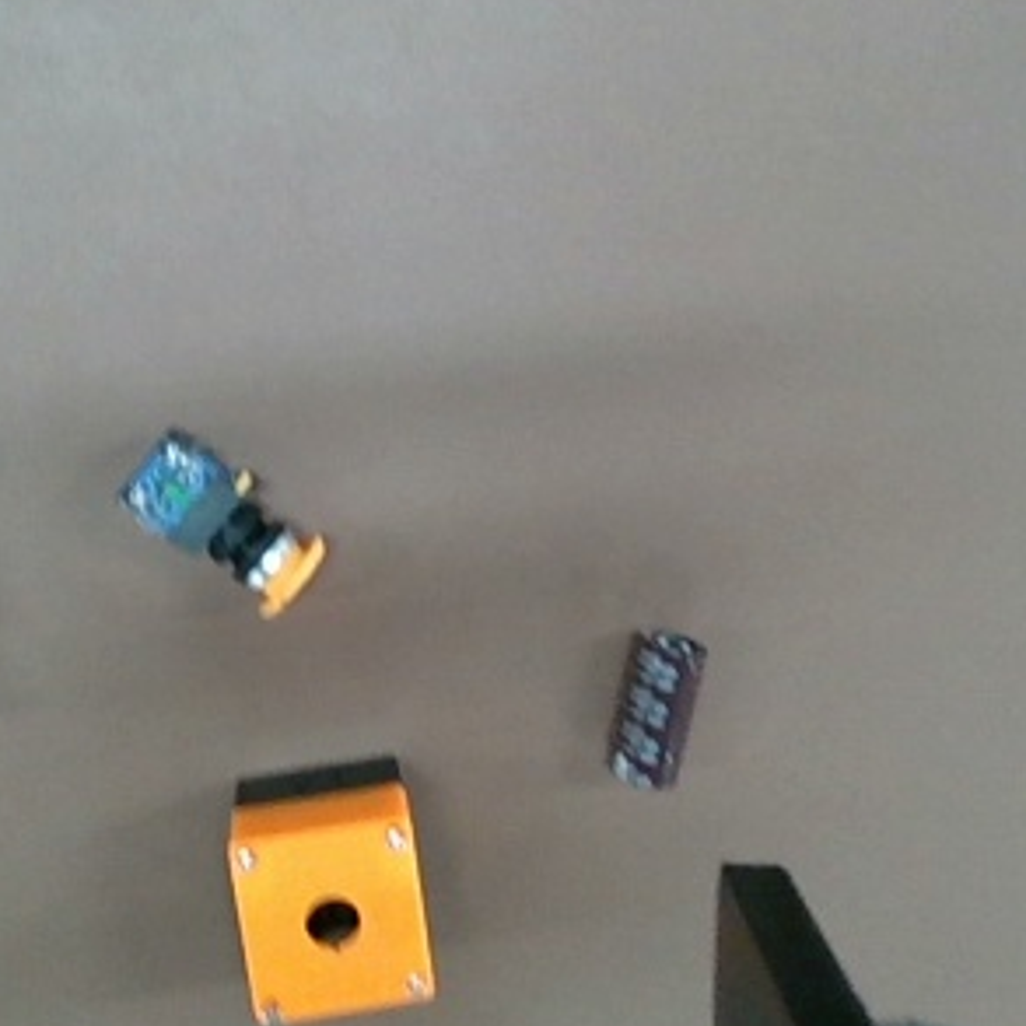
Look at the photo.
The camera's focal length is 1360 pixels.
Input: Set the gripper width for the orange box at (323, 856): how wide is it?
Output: roughly 7.1 centimeters
